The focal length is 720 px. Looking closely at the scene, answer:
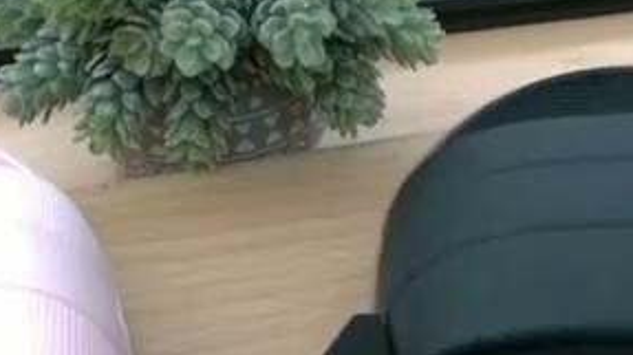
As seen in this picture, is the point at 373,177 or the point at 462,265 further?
the point at 373,177

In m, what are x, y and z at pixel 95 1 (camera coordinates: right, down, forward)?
(-0.055, -0.043, 0.183)

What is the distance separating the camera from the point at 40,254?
0.115m

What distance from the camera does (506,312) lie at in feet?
0.290

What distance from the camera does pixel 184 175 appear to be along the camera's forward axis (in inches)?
8.34

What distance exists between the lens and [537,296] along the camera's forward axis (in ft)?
0.296

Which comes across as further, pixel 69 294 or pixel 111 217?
pixel 111 217

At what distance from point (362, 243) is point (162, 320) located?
0.181ft

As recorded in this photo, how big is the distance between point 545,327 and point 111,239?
132 millimetres

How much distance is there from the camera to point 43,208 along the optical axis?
0.131 meters

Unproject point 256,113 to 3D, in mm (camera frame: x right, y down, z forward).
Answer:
(-18, -19, 220)

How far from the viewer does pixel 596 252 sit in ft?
0.318

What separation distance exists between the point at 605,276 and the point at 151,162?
162mm

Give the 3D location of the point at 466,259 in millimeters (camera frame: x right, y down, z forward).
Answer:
(21, 12, 100)

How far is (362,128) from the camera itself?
9.51 inches

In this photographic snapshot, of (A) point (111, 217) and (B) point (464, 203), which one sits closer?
(B) point (464, 203)

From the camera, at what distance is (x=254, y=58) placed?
0.200 meters

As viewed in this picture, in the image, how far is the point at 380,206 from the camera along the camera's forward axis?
20.0 cm

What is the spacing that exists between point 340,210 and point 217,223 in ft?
0.112

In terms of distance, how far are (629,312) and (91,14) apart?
15.0cm

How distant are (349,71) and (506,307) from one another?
13.4cm
